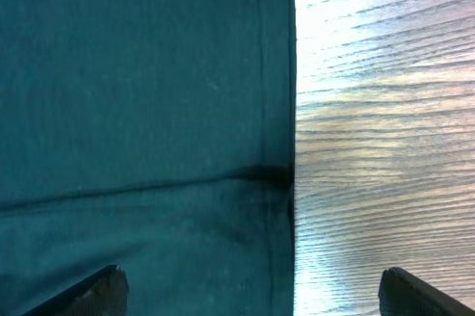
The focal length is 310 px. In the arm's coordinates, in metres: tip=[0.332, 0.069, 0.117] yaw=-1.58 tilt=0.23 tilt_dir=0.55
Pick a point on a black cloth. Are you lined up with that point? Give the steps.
Black cloth: pixel (121, 94)
Where the gripper would land: (276, 177)
Offset right in the image ≈ -0.107 m
Offset up in the image ≈ 0.056 m
Image right, in the arm's axes = (cos(yaw), sin(yaw)) = (cos(-1.58), sin(-1.58)) = (-0.009, -1.000)
Image up, in the arm's axes = (-sin(yaw), cos(yaw)) = (1.000, -0.009)
Move = offset right × image right + offset up × image up = -0.107 × (-0.009, -1.000) + 0.056 × (1.000, -0.009) = (0.057, 0.106) m
New position = tip + move = (0.332, 0.069) + (0.057, 0.106) = (0.389, 0.175) m
Distance to move = √(0.057² + 0.106²) = 0.120 m
Lined up (within 0.02 m)? 0.120 ≥ 0.02, so no
